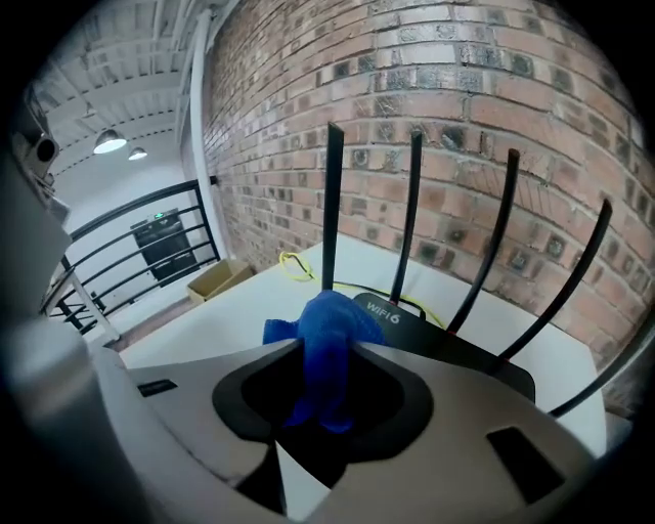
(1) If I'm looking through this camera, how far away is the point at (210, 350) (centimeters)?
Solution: 16.3 centimeters
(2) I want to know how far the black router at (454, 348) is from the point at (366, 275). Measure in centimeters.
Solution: 20.0 centimeters
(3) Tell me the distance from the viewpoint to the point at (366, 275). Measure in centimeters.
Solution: 30.4 centimeters
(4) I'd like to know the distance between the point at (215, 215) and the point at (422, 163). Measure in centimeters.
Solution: 145.3 centimeters
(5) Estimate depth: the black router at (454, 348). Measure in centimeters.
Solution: 12.3 centimeters
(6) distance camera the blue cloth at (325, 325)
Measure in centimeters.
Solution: 9.9 centimeters
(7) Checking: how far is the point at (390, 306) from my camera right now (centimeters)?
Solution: 17.7 centimeters
